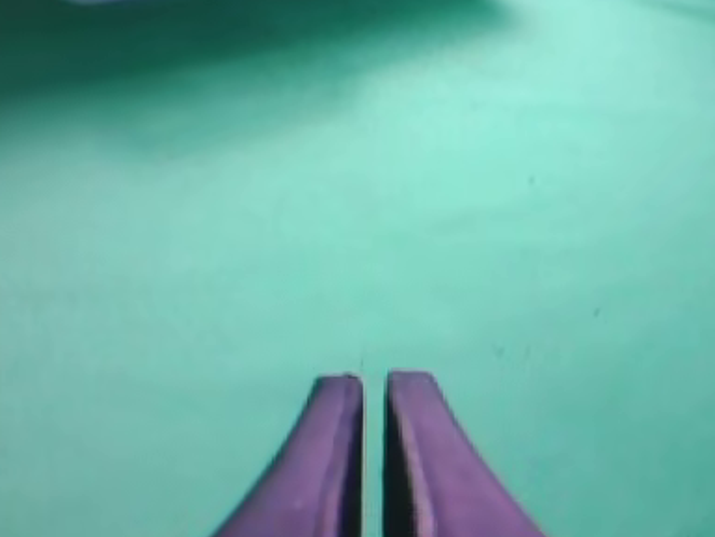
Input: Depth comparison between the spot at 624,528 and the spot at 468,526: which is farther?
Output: The spot at 624,528
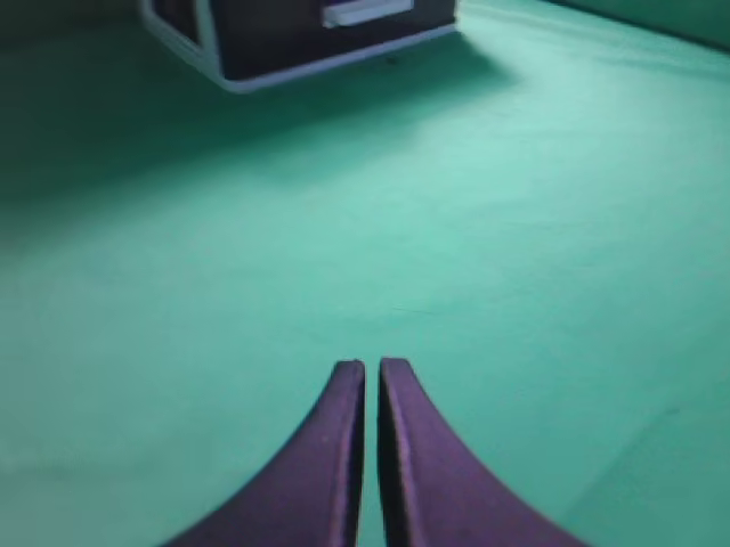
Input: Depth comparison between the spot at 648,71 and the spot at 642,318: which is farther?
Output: The spot at 648,71
